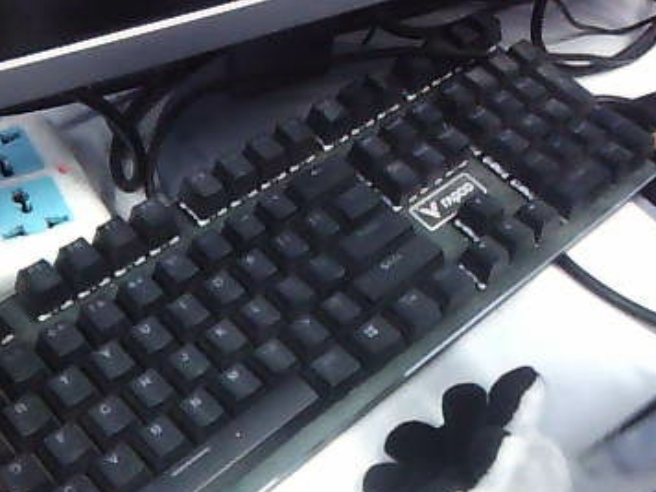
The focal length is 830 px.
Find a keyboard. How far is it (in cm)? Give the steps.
Pixel: (188, 351)
Edge pixels: (124, 219), (273, 484)
Span in pixels = √((273 − 124)² + (484 − 219)²) = 304 px
Real span ≈ 13.0 cm
Depth = focal length × real span ÷ span in pixels = 830 × 13.0 ÷ 304 = 35.5 cm
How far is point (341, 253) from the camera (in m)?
0.37
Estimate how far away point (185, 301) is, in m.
0.35
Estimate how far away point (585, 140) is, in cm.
43.0
